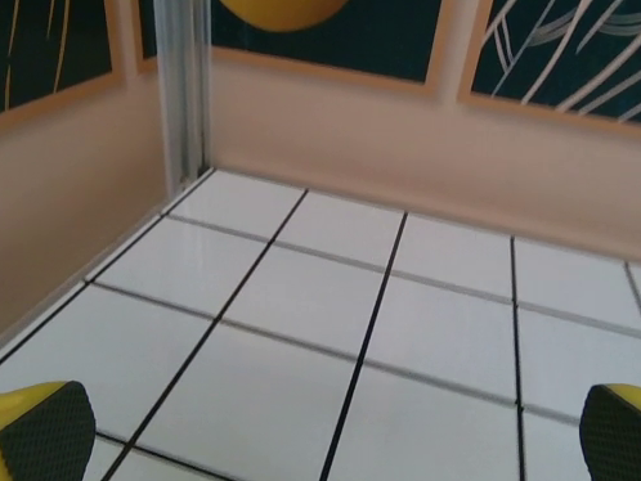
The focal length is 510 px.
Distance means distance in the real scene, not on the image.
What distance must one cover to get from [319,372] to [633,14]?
36.3cm

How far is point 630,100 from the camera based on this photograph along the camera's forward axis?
417 millimetres

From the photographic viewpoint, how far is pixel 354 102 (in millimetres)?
488

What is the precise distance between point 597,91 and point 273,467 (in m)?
0.388

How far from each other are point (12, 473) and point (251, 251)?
34.2 centimetres

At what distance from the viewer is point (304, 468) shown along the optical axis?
0.264 metres

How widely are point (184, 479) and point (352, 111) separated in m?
0.355

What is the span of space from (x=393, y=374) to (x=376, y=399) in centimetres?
2.3

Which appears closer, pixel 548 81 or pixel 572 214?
pixel 548 81

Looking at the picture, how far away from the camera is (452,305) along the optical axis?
38.1 centimetres

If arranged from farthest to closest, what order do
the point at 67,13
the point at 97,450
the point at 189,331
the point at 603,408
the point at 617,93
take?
1. the point at 617,93
2. the point at 67,13
3. the point at 189,331
4. the point at 97,450
5. the point at 603,408

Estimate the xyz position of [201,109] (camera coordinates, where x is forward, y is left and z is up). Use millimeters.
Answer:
(526, 124, 136)

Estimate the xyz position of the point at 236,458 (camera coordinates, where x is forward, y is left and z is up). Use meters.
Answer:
(0.266, 0.043, -0.112)

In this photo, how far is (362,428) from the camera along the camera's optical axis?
0.287 m

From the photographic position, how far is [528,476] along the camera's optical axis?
0.271m

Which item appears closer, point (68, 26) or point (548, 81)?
point (68, 26)

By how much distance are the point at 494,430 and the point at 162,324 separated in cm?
21.6

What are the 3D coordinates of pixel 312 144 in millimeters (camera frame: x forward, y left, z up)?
(523, 9, 99)

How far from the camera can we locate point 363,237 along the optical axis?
44.7cm

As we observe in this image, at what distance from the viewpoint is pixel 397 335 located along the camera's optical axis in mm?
351

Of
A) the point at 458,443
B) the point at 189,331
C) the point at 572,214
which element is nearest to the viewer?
the point at 458,443

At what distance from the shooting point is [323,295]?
0.378 m
